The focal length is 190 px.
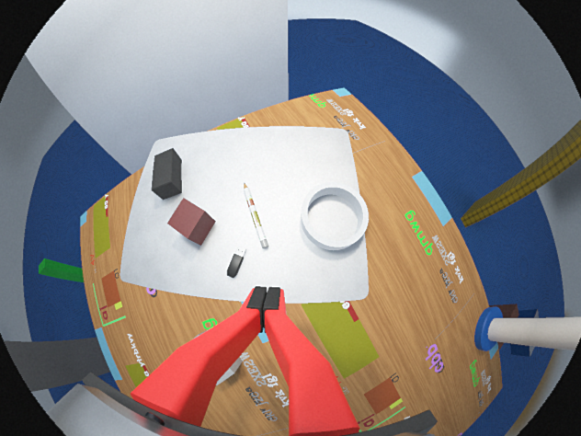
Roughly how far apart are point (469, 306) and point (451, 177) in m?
1.703

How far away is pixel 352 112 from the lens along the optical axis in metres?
0.351

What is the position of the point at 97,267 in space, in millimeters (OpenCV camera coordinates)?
(-376, 96, 238)

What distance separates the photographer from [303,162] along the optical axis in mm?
305

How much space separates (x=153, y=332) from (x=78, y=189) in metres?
2.620

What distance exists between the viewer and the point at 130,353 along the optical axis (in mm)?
191

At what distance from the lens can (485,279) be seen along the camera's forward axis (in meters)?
1.021

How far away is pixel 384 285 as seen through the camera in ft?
0.789

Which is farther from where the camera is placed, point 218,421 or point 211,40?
point 211,40

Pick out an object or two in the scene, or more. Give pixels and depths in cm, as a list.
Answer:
- pencil [256,217]: 26.3 cm
- USB stick [236,262]: 24.4 cm
- block [191,222]: 22.6 cm

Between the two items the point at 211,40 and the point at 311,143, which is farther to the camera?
the point at 211,40

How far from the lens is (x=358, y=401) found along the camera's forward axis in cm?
18.0

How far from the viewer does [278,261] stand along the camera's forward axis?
252 millimetres

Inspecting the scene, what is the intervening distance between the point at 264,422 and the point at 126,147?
859mm

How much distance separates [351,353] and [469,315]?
0.240 metres

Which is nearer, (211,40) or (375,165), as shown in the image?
(375,165)

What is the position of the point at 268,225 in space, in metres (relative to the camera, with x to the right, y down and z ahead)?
(-0.030, 0.011, 0.269)

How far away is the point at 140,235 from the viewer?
26.1 cm
